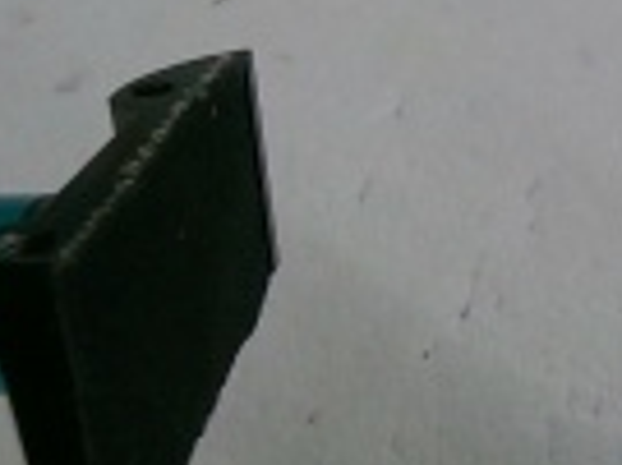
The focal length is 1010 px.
Tell me the depth offset from point x=195, y=163 to point x=619, y=154. Reply in plain English.
=> Seen from the camera, point x=619, y=154 lies further off than point x=195, y=163 by about 7.3 centimetres.
Need depth of point x=592, y=255 from the camera. Reply in plain English.
=> The camera is separated from point x=592, y=255 by 16.0 centimetres.
Estimate how far from the lens point x=57, y=204 is. Reply in plain English.
=> Point x=57, y=204 lies at roughly 8.5 centimetres from the camera.
Please estimate how far point x=592, y=255 lies from point x=435, y=301. Reply in plain English.
=> From point x=592, y=255 to point x=435, y=301 it is 2.7 centimetres.
Depth reading at point x=435, y=301? Reply in plain English.
=> In this image, the depth of point x=435, y=301 is roughly 15.7 centimetres.
Give me the direct distance from point x=619, y=154 to point x=195, y=163. Reply in plain English.
=> Point x=195, y=163 lies at a distance from point x=619, y=154 of about 9.8 centimetres.
